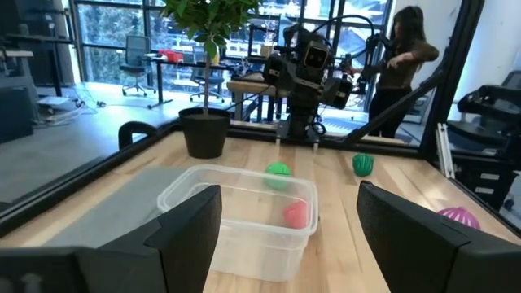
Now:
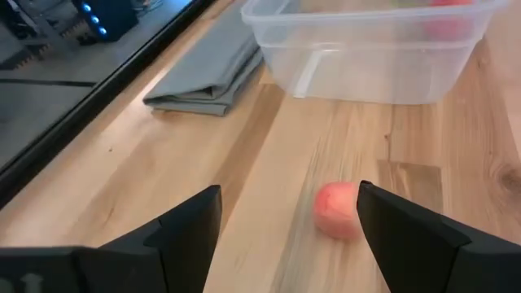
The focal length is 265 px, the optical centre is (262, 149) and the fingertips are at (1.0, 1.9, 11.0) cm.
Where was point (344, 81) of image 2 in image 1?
[226, 259]
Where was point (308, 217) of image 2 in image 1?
out of view
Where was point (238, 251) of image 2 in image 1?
out of view
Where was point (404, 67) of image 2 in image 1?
[267, 256]
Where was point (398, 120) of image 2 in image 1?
[263, 291]
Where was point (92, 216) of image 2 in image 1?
out of view
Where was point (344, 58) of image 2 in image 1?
[228, 244]
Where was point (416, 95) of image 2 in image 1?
[276, 275]
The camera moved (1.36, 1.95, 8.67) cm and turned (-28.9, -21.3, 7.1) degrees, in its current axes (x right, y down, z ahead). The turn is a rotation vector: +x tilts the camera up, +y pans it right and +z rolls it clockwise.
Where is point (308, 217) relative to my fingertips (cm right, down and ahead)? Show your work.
Same point in image 1: out of view, so can't triangulate
Estimated depth ≈ 17.6 cm
Right of the camera = (x - centre x) × depth / focal length = (308 - 262) × 17.6 / 265 = 3.1 cm
Down from the camera = (y - centre y) × depth / focal length = (217 - 149) × 17.6 / 265 = 4.5 cm
Offset = (right, down, depth) - fingertips = (3.1, 4.5, 17.6) - (1.0, 1.9, 11.0) = (2.1, 2.6, 6.6) cm
Between the fingers? no
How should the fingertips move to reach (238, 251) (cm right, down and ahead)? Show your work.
Same point in image 1: out of view, so can't triangulate
Estimated depth ≈ 17.1 cm
Right of the camera = (x - centre x) × depth / focal length = (238 - 262) × 17.1 / 265 = -1.5 cm
Down from the camera = (y - centre y) × depth / focal length = (251 - 149) × 17.1 / 265 = 6.6 cm
Offset = (right, down, depth) - fingertips = (-1.5, 6.6, 17.1) - (1.0, 1.9, 11.0) = (-2.5, 4.7, 6.1) cm
Between the fingers? no
